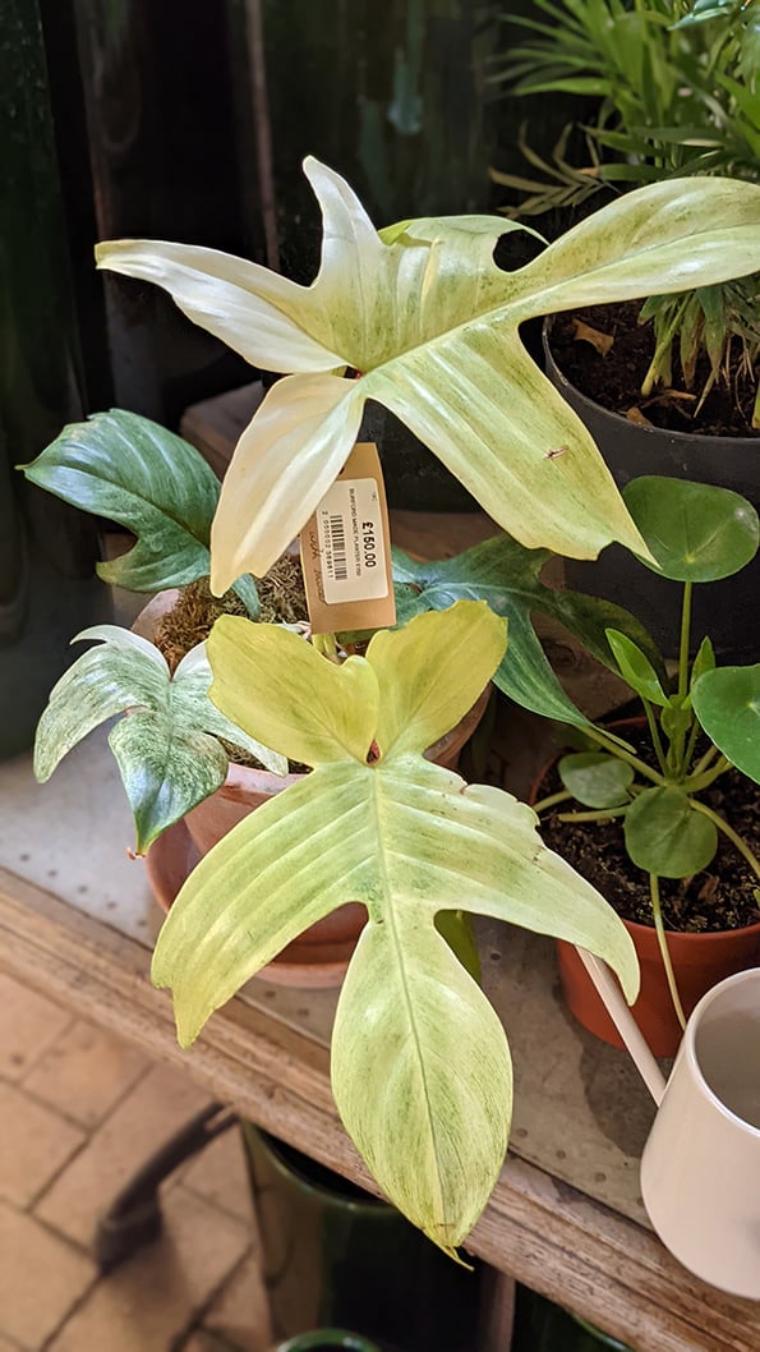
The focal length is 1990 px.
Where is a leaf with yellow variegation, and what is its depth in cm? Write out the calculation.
Pixel: (401, 887)
Opposite edges: (304, 644), (451, 1250)
Apparent span = sqrt((451 - 304)^2 + (1250 - 644)^2) = 624 px
Physical span: about 18.6 cm
Depth = focal length * physical span / apparent span = 1990 * 18.6 / 624 = 59.3 cm
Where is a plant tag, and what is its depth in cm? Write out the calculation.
Pixel: (350, 551)
Opposite edges: (342, 631), (359, 442)
Apparent span = sqrt((359 - 342)^2 + (631 - 442)^2) = 190 px
Physical span: about 6.2 cm
Depth = focal length * physical span / apparent span = 1990 * 6.2 / 190 = 64.9 cm
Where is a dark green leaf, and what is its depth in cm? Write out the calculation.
Pixel: (515, 603)
Opposite edges: (394, 550), (659, 662)
Apparent span = sqrt((659 - 394)^2 + (662 - 550)^2) = 288 px
Physical span: about 10.3 cm
Depth = focal length * physical span / apparent span = 1990 * 10.3 / 288 = 71.2 cm
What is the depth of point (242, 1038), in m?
0.763
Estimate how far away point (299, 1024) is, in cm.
76.7
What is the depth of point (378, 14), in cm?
85.3
